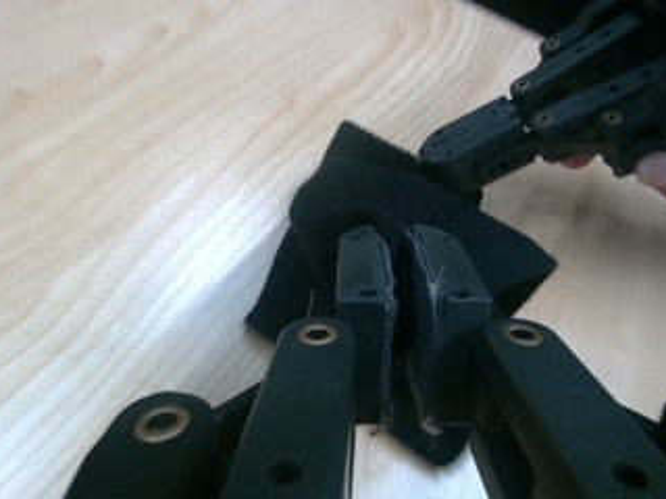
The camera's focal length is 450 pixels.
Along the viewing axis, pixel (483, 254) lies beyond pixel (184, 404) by 57 mm.
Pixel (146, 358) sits 159 mm from the camera.
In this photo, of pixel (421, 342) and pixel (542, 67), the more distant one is pixel (542, 67).
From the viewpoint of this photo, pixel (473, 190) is 185 mm away.
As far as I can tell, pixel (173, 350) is 163 mm from the camera.
